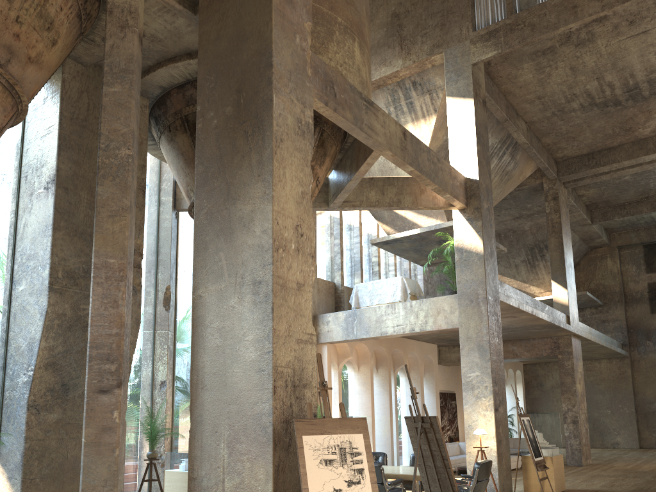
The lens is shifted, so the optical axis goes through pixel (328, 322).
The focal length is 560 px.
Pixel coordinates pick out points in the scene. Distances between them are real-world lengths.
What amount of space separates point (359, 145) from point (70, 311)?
5370 mm

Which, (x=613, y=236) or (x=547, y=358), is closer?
(x=547, y=358)

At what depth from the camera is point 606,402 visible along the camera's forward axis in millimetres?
24368

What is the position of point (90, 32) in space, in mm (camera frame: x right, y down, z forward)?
(-2970, -3626, 7044)

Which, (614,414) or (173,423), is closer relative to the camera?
(614,414)

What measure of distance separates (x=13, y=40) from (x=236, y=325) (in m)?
3.53

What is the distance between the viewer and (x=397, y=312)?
41.3 feet

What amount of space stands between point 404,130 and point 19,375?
6.91m

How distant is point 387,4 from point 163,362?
9.80m

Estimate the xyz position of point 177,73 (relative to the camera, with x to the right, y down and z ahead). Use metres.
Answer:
(-2.12, -3.49, 7.92)

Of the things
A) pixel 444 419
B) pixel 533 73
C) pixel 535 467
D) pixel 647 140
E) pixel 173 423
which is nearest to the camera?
pixel 535 467

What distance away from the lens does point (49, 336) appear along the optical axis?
7001 millimetres

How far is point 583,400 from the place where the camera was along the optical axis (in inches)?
675

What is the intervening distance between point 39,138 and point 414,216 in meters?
9.56

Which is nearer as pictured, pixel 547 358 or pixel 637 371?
pixel 547 358

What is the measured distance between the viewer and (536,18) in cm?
1107

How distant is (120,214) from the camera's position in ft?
18.1

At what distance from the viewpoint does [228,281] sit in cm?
535

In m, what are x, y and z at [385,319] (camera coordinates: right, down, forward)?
(1.31, -0.05, 12.74)

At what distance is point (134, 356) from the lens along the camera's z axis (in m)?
42.8

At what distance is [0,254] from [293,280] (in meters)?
39.9

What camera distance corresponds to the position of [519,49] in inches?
483

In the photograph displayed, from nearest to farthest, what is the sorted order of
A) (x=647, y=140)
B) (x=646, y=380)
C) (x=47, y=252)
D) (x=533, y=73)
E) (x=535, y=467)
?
(x=47, y=252)
(x=535, y=467)
(x=533, y=73)
(x=647, y=140)
(x=646, y=380)
